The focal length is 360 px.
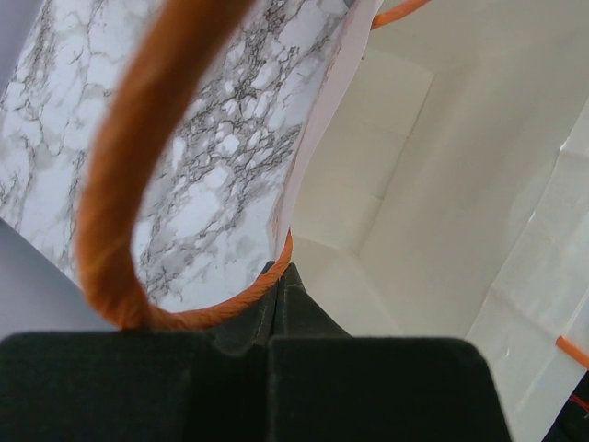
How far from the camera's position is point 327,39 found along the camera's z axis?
405 mm

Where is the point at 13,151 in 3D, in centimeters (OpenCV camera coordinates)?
(-41.7, -10.9, 52.4)

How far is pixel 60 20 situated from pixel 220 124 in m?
0.285

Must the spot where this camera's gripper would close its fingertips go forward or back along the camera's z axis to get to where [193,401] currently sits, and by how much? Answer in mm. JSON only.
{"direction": "back", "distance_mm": 112}

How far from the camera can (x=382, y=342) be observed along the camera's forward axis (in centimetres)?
3.4

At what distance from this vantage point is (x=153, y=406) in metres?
0.030

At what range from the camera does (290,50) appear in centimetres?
41.6

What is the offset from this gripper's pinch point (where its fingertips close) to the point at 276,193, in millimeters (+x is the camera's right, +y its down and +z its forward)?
(-18, -56, 282)

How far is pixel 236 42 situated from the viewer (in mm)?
432

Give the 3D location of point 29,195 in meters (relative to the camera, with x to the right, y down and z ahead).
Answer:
(-0.391, -0.044, 0.522)

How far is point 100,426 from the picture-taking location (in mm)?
29

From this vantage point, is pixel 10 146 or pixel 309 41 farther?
pixel 10 146

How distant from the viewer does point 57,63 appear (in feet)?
1.628

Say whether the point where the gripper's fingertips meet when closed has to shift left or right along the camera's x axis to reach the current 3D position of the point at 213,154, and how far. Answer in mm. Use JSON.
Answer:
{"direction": "left", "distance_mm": 97}

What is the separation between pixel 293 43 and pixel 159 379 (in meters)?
0.444

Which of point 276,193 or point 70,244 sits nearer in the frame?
point 276,193

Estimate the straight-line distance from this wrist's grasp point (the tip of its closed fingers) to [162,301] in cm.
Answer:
38.1

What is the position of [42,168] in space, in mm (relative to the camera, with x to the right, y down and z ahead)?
(-366, -81, 513)

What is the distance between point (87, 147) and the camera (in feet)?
1.615

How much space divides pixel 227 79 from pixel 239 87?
0.061 feet

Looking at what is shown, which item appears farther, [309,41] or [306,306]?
[309,41]

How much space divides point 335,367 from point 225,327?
2.14 inches

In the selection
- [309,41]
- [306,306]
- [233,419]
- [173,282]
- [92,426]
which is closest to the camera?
[92,426]

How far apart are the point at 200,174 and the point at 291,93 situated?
0.150 m

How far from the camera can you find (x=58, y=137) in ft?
1.652

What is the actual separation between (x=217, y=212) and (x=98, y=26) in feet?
0.987

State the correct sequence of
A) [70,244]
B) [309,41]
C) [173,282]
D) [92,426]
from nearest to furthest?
[92,426] < [309,41] < [173,282] < [70,244]
